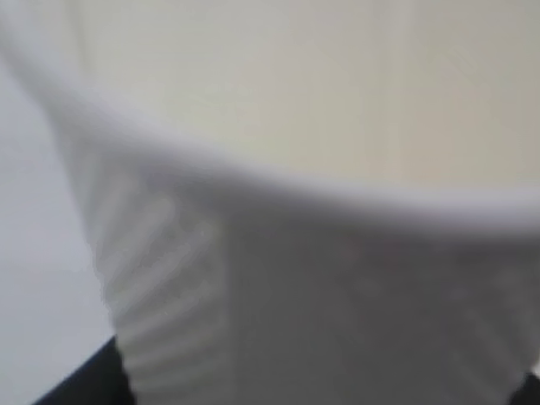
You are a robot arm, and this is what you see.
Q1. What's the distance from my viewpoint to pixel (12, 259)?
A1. It's about 0.375 metres away.

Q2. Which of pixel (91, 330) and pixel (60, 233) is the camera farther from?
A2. Pixel (60, 233) sits farther back.

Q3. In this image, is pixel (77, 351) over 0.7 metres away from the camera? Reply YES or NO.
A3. NO

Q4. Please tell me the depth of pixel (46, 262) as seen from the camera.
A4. 0.375 metres or so.

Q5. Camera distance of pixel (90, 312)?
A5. Roughly 0.341 metres.

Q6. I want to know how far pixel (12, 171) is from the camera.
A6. 0.460 metres from the camera.

